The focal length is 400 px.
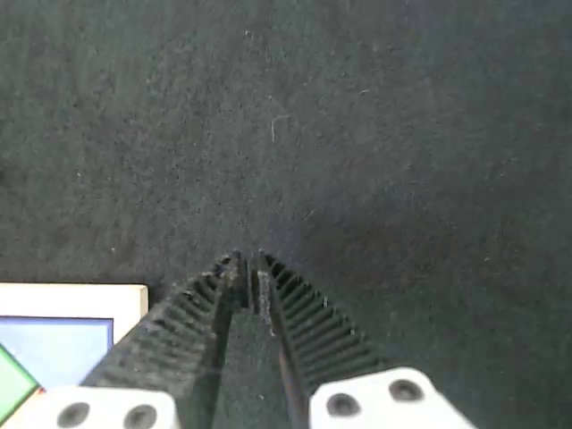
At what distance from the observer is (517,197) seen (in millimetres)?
161

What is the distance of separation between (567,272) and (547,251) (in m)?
0.012

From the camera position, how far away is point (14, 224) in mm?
159

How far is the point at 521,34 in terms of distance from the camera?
6.38 inches

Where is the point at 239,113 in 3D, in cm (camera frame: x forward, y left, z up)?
(16.0, 1.6, 3.7)

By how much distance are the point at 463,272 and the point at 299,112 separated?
0.090 metres

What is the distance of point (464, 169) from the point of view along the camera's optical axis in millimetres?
161

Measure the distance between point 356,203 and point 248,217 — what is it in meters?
0.043

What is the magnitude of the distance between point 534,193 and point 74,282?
0.184 meters

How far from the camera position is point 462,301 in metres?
0.160

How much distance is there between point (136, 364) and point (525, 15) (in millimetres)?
186

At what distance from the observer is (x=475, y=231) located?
161mm

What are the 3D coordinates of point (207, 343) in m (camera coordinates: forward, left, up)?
(0.091, 0.016, -0.030)

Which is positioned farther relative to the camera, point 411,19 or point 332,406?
point 411,19

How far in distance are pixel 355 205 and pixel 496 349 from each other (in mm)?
79

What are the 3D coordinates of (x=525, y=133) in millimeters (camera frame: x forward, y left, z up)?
(162, -97, 30)

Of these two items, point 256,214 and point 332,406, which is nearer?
point 332,406

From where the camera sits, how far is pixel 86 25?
161 millimetres

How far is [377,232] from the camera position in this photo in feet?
0.526

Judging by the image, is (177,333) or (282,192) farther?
(282,192)

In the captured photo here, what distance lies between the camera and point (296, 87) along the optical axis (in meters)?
0.161
